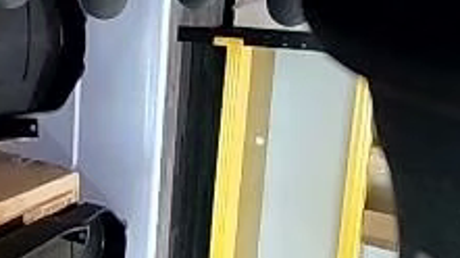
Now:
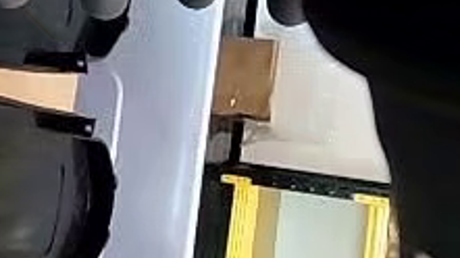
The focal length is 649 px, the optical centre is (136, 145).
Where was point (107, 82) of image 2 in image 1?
out of view
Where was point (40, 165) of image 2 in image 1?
out of view
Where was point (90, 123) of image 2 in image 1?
out of view
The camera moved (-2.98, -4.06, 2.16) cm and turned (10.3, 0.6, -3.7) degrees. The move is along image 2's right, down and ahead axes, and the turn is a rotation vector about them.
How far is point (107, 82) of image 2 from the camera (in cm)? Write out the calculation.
Match in image 1: out of view, so can't triangulate
Depth ≈ 56.3 cm
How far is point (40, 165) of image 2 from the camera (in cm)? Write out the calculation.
Match in image 1: out of view, so can't triangulate
Depth ≈ 45.3 cm
